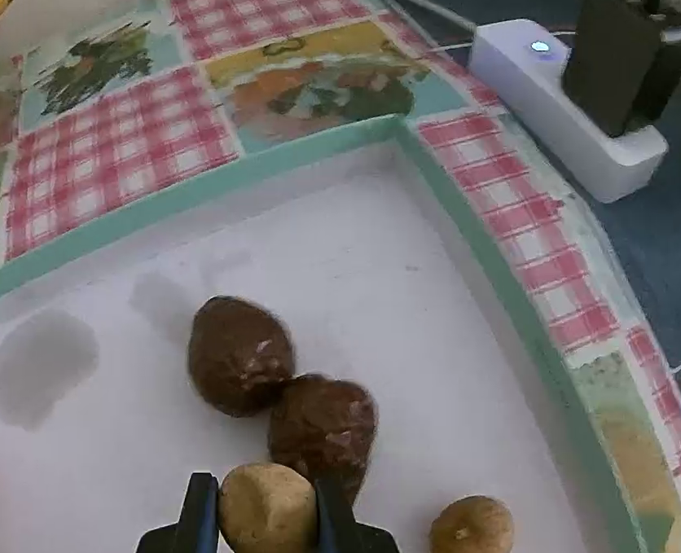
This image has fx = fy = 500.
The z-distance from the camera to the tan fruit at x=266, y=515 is 9.4 cm.
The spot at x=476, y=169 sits 21.9 cm from the camera.
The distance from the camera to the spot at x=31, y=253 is 17.0 cm.
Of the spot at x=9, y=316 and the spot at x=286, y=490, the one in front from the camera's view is the spot at x=286, y=490.
